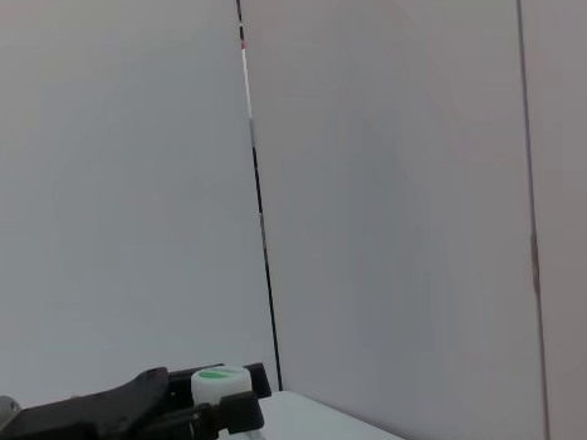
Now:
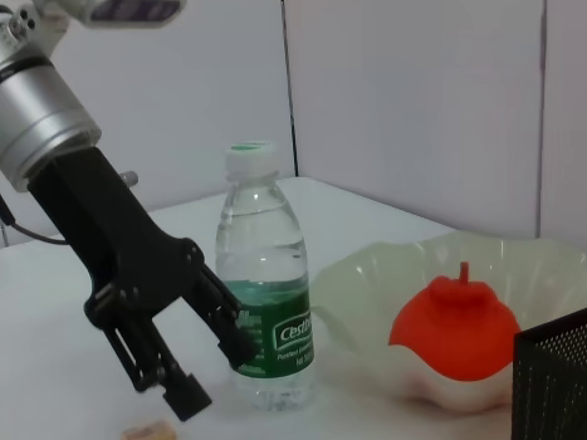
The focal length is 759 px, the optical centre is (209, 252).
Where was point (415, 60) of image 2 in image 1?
[403, 277]
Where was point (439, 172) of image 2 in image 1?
[435, 396]
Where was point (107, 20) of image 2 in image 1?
moved
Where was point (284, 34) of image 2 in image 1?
[269, 244]
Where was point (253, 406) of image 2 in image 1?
out of view
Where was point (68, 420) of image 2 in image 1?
out of view
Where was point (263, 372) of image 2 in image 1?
out of view
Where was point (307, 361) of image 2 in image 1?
out of view
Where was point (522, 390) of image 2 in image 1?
out of view
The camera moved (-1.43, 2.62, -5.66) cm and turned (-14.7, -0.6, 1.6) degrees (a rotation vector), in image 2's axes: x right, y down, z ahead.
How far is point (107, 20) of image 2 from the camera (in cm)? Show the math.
In image 1: it moved, so can't triangulate
Estimated depth ~ 38.5 cm
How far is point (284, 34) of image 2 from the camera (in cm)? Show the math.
In image 1: (269, 244)
Lens distortion: small
With the camera's turn undone = (269, 244) rotated by (14.7, 0.6, -1.6) degrees = (276, 42)
Parallax in x = 276 - 284 = -8 px, too small to triangulate
Estimated depth ~ 99.3 cm
